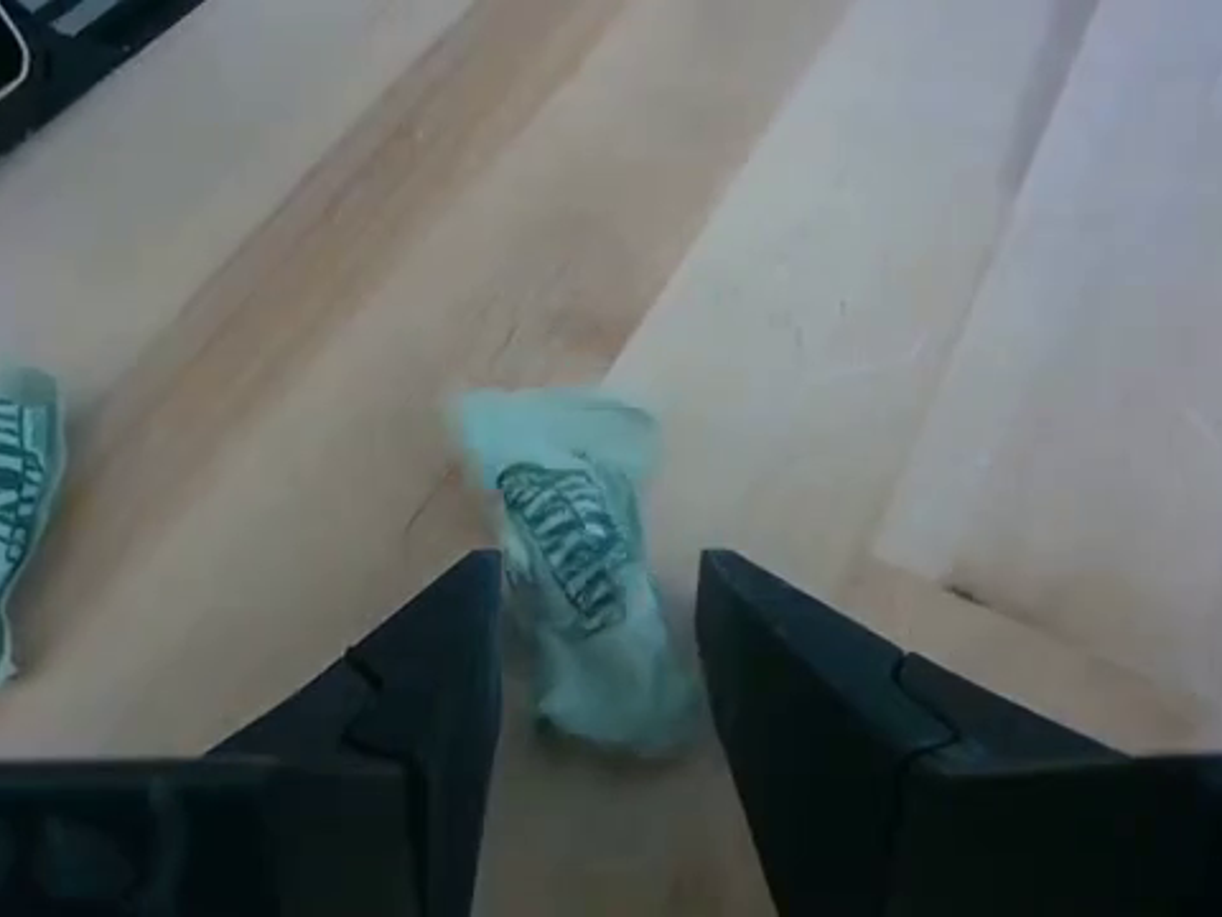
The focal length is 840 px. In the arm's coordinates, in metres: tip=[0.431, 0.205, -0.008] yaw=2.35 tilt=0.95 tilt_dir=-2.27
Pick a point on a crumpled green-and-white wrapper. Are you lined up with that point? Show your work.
Crumpled green-and-white wrapper: at (584, 574)
Where the gripper would land if lowered straight down: (619, 596)
Error right in the picture ≈ -0.004 m
Error up in the picture ≈ 0.001 m
Picture right, in the arm's axes = (cos(yaw), sin(yaw)) = (cos(2.35), sin(2.35)) = (-0.703, 0.711)
Picture up, in the arm's axes = (-sin(yaw), cos(yaw)) = (-0.711, -0.703)
Move = error right * picture right + error up * picture up = -0.004 * (-0.703, 0.711) + 0.001 * (-0.711, -0.703) = (0.002, -0.004) m
Target = tip + move = (0.431, 0.205) + (0.002, -0.004) = (0.433, 0.201) m
Length of the move = sqrt(0.002^2 + (-0.004)^2) = 0.004 m
Lined up (within 0.02 m)? 0.004 < 0.02, so yes
